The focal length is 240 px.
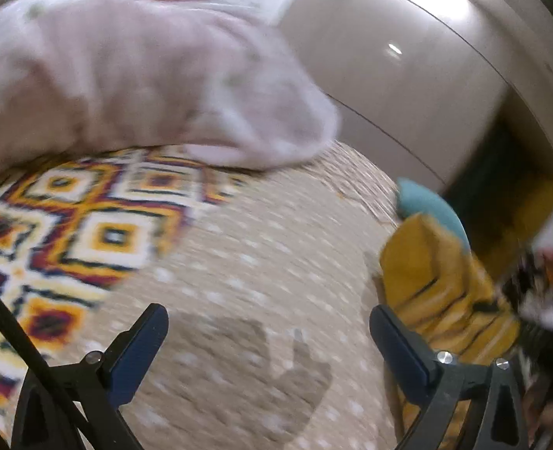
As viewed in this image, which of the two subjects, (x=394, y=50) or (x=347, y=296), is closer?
(x=347, y=296)

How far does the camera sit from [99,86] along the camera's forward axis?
0.654 feet

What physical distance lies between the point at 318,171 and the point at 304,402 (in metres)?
0.631

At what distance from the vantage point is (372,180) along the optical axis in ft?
3.309

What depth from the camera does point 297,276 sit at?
28.7 centimetres

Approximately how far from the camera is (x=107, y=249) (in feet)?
0.618

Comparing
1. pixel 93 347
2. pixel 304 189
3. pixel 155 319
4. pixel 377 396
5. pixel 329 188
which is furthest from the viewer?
pixel 329 188

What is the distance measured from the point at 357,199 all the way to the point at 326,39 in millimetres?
1842

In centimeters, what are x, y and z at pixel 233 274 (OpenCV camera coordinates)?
(-4.4, 5.1, 24.0)

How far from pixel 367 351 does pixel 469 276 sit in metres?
0.151

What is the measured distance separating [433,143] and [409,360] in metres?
2.300

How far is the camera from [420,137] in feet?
5.753

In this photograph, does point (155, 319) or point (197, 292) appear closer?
point (155, 319)

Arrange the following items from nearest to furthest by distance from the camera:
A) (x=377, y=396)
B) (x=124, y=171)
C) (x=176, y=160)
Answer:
(x=377, y=396)
(x=124, y=171)
(x=176, y=160)

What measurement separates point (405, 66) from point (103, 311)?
7.745 ft

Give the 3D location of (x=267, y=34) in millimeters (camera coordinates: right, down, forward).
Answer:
(-15, -393, 377)

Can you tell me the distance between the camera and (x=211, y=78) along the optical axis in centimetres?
30.3

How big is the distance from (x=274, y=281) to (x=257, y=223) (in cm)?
9.7

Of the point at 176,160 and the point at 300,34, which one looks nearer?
the point at 176,160

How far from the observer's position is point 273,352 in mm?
193

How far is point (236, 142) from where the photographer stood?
37.8 centimetres

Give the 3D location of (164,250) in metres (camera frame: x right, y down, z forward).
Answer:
(-0.113, 0.025, 0.221)

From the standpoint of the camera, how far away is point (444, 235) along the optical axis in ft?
0.815
